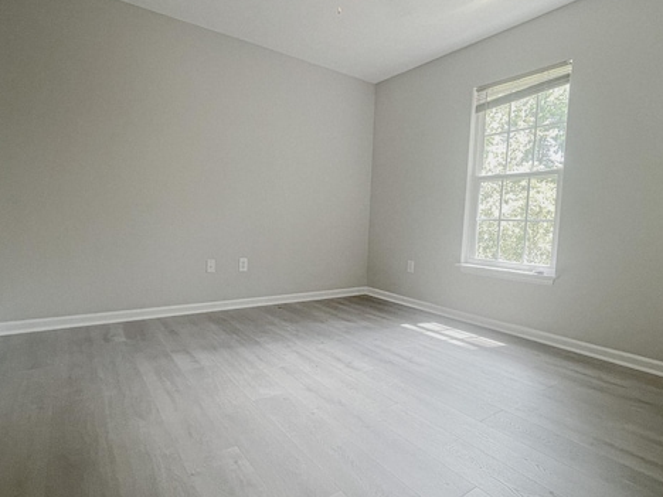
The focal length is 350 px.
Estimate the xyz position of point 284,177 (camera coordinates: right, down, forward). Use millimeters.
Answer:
(-493, -735, 3621)

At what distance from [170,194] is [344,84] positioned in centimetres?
229

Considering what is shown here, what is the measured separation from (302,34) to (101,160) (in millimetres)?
2011

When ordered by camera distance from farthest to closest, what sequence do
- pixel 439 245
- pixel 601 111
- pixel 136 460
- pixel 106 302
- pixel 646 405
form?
pixel 439 245 → pixel 106 302 → pixel 601 111 → pixel 646 405 → pixel 136 460

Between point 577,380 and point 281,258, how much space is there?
2.65 meters

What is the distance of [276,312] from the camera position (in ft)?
10.9

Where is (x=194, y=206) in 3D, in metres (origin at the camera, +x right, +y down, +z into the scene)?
(-1.24, -0.38, 3.14)

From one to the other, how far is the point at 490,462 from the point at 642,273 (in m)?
1.79

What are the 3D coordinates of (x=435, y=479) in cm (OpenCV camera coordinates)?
(36, 79, 119)

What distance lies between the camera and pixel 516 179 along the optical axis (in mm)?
2889

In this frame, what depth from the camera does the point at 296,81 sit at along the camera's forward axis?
3616mm

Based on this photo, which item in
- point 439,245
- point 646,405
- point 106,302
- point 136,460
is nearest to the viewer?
point 136,460

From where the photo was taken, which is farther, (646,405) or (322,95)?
(322,95)

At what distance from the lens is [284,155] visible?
360cm

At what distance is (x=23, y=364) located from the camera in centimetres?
199

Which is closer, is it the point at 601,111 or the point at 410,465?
the point at 410,465

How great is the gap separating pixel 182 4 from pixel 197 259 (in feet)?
6.80

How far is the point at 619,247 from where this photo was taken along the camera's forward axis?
7.57 feet

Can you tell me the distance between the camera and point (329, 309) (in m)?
3.50

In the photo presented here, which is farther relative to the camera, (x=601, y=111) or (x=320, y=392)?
(x=601, y=111)

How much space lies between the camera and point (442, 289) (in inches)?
134

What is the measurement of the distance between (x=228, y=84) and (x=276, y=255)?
169cm

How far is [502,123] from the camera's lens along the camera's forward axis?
299 cm
